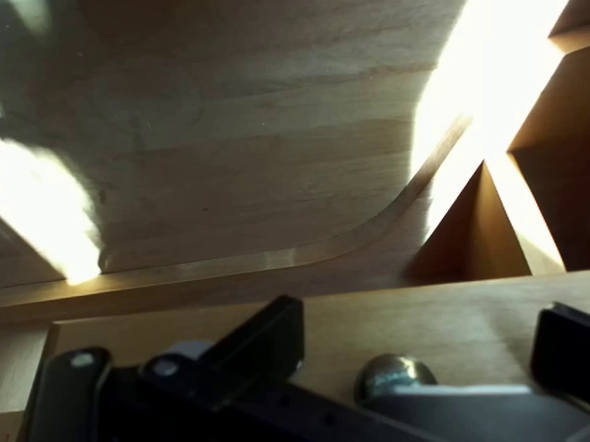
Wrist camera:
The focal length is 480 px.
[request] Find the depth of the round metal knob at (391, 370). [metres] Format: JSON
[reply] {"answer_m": 0.091}
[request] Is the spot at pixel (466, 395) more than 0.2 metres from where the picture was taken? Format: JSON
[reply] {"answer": false}
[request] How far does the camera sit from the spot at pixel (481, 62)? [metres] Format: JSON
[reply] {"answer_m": 0.260}
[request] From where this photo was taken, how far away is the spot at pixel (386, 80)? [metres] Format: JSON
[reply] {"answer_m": 0.268}
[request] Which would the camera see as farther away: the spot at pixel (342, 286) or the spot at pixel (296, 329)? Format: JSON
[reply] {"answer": "spot at pixel (342, 286)"}
